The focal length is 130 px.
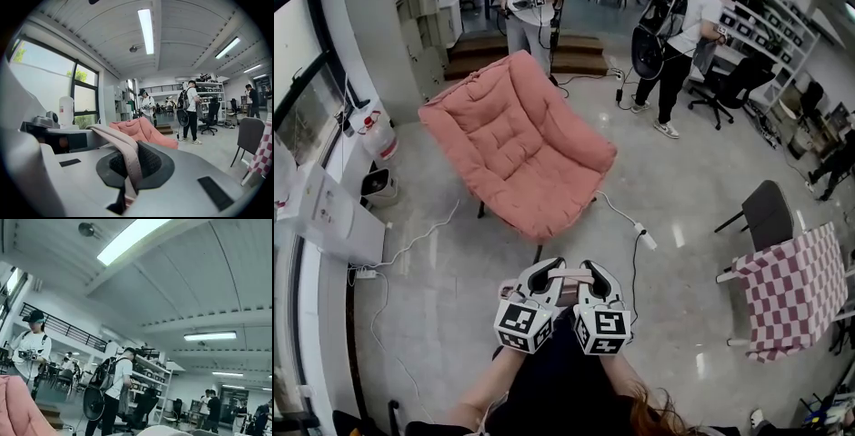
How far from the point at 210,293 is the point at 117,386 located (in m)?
2.266

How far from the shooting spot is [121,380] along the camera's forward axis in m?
1.755

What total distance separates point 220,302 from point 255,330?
4.229 ft

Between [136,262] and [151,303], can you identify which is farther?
[151,303]

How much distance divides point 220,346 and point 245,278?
272.0 cm

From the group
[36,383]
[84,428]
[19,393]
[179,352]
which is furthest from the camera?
[179,352]

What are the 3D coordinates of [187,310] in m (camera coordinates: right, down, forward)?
(1.133, -0.399, 3.050)

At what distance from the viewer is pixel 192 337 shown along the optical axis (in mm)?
3210

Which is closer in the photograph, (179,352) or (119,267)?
(119,267)

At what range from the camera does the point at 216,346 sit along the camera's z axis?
4.058m

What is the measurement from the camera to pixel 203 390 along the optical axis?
4.788 metres

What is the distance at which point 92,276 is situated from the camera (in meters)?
2.836

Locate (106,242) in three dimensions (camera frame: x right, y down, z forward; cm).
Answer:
(-43.5, -133.5, 206.0)

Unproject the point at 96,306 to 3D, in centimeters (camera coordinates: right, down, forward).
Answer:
(-97.2, -54.7, 342.3)

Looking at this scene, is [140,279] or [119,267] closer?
[119,267]

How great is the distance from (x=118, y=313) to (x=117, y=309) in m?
0.130

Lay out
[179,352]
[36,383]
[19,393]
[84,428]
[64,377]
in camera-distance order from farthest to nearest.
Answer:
1. [179,352]
2. [64,377]
3. [84,428]
4. [36,383]
5. [19,393]

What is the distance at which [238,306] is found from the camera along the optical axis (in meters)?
2.384

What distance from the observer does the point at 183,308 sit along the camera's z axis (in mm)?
3005

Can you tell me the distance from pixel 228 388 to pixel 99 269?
6619mm

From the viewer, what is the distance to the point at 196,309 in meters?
2.908

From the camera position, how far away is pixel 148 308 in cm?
337.8

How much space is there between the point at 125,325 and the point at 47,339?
2.545 metres
